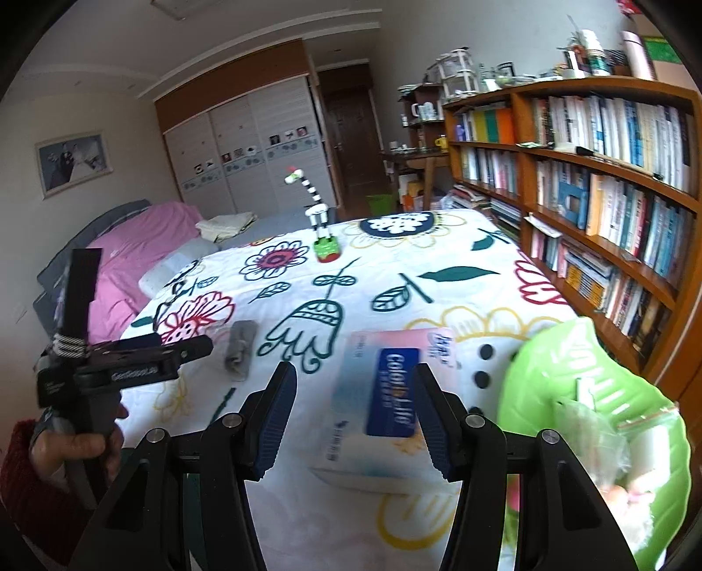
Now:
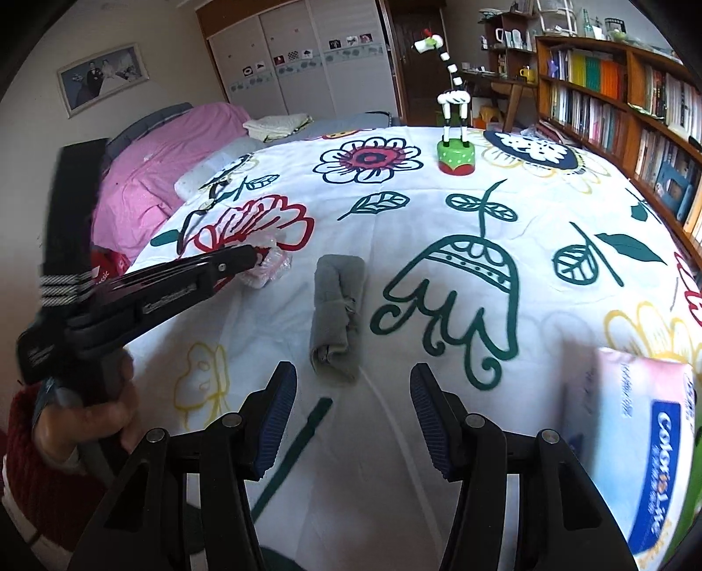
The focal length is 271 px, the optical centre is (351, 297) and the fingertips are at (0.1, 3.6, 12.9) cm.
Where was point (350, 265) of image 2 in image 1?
[248, 325]
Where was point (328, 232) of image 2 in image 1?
[242, 311]
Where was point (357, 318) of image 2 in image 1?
[249, 349]
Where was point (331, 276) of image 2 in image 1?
[237, 330]
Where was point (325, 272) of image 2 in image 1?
[235, 328]
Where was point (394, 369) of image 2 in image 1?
[265, 370]
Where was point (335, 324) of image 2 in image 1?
[235, 349]
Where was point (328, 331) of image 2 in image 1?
[231, 352]
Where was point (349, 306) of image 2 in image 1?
[244, 343]
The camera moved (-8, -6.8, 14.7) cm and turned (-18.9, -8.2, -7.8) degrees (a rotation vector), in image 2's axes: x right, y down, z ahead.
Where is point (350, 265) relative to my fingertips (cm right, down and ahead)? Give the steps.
Match in image 1: (248, 325)
Lens distortion: too large to triangulate
Depth by eye ≈ 18.3 cm
Right of the camera = (x − centre x) × depth ÷ focal length = (350 − 351) × 18.3 ÷ 271 = -0.1 cm
Down from the camera = (y − centre y) × depth ÷ focal length = (265 − 297) × 18.3 ÷ 271 = -2.2 cm
From the fingertips = (right, down, depth) − fingertips = (-0.1, -2.2, 18.3) − (0.1, 3.6, 12.9) = (-0.2, -5.8, 5.4) cm
Would closing now pinch that exact spot? no
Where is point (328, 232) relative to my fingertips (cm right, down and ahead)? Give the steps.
Match in image 1: (242, 311)
Lens distortion: too large to triangulate
Depth by eye ≈ 23.9 cm
Right of the camera ≈ -2.1 cm
Down from the camera ≈ -5.9 cm
From the fingertips = (right, down, depth) − fingertips = (-2.1, -5.9, 23.9) − (0.1, 3.6, 12.9) = (-2.2, -9.5, 11.0) cm
Would closing now pinch that exact spot? no
